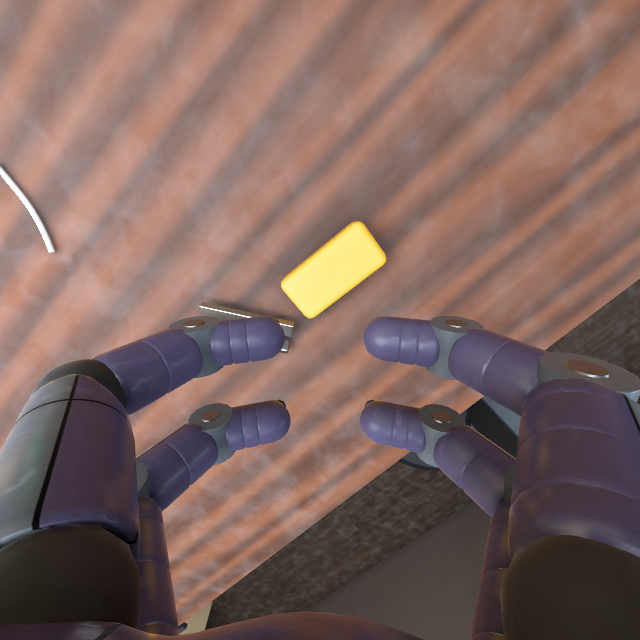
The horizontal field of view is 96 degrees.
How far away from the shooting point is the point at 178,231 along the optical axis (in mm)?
284

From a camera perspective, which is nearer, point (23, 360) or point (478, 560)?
point (23, 360)

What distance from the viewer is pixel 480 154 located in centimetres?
26.5

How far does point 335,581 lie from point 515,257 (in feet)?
6.871

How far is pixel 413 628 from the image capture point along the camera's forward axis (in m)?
1.281

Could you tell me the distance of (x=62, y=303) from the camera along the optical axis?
30.7 centimetres

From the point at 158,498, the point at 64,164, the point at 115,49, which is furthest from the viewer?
the point at 64,164

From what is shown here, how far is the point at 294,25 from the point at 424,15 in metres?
0.106

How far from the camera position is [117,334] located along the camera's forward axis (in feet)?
1.048

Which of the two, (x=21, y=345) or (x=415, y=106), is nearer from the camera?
(x=415, y=106)

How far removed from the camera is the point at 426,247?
292 millimetres

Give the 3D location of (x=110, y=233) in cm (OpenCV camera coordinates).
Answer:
(-20.9, -8.6, 28.5)

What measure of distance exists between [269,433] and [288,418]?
0.037 ft

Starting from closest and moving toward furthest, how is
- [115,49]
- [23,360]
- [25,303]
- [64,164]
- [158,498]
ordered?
[158,498], [115,49], [64,164], [25,303], [23,360]

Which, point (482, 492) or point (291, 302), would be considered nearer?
point (482, 492)

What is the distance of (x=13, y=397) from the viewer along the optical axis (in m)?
0.344

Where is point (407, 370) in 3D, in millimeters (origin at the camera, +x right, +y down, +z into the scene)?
(104, 60, 337)

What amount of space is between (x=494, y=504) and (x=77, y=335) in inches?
15.81

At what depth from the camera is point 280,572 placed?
1.628m

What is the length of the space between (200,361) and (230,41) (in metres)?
0.281

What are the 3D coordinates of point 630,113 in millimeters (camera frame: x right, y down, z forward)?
(278, -185, 255)

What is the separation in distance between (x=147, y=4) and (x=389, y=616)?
82.93 inches

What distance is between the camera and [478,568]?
49.34 inches
